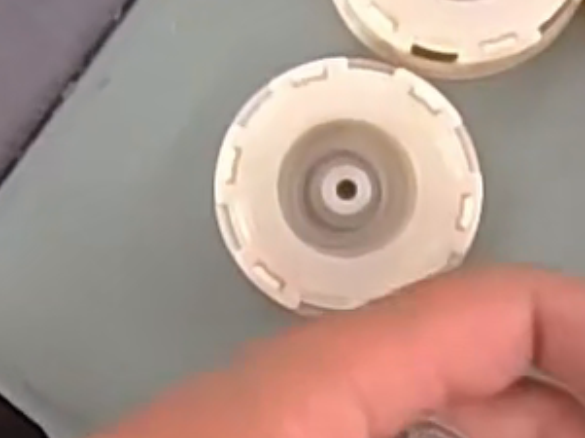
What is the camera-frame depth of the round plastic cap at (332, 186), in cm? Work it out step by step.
Edges: (213, 185), (484, 185)
Actual size parallel to the image plane ≈ 6.6 cm
Apparent size = 484 - 213 = 271 px
Focal length ≈ 1180 px
Depth = focal length × actual size / apparent size = 1180 × 6.6 / 271 = 28.7 cm
